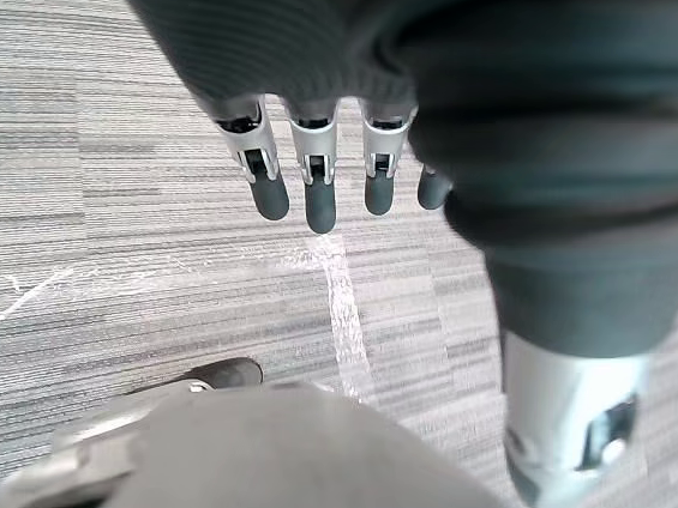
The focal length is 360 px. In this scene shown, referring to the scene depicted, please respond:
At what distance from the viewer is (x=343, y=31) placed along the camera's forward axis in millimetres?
62

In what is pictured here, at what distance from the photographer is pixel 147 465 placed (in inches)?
3.94

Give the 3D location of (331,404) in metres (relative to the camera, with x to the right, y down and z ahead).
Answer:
(-0.002, 0.052, 0.124)

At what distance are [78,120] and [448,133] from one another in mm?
597

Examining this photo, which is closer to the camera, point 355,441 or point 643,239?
point 643,239

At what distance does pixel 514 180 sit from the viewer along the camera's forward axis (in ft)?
0.165

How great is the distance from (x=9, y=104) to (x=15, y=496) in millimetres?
502

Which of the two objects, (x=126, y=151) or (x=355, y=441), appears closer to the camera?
(x=355, y=441)

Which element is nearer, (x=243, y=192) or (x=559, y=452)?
(x=559, y=452)

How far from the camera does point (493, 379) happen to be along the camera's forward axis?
66.5 cm

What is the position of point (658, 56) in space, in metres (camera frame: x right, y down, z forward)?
(0.036, -0.022, 0.040)

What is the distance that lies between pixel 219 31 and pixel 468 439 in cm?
71.6

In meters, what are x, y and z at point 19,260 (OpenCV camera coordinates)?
(-0.392, 0.009, 0.460)

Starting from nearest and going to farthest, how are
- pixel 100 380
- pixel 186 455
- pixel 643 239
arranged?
pixel 643 239 → pixel 186 455 → pixel 100 380

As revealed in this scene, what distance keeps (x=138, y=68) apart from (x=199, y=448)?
23.37 inches

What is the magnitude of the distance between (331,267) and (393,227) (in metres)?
0.139

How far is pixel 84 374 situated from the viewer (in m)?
0.461

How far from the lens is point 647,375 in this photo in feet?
2.759

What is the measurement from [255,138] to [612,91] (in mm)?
110

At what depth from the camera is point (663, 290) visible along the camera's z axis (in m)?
0.050

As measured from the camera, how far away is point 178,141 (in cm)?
53.9

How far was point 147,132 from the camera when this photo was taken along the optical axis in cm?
52.8

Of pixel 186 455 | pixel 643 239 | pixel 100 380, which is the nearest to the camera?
pixel 643 239
